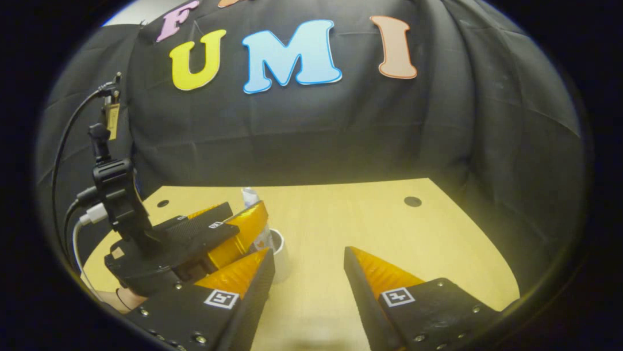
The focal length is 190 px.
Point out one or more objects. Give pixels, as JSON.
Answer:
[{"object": "cup", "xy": [279, 249]}]

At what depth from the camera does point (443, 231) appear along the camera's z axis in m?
0.33

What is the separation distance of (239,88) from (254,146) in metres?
0.26

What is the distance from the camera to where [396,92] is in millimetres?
519

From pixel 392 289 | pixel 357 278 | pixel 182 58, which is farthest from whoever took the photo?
pixel 182 58

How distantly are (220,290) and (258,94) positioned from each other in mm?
658

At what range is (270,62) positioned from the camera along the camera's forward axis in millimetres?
528

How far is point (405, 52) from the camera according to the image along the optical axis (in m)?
0.44

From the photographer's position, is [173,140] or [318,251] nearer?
[318,251]

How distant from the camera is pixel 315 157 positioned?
2.132 feet

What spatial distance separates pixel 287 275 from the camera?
274 mm

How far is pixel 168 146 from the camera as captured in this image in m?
0.68

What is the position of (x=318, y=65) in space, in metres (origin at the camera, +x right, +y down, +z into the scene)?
(0.023, -0.415, 0.516)

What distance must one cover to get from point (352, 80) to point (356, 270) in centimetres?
60.5

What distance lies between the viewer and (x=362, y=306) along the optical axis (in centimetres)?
7.7

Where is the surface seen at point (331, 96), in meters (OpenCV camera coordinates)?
(0.068, -0.295, 0.555)

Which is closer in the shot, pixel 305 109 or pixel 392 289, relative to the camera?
pixel 392 289
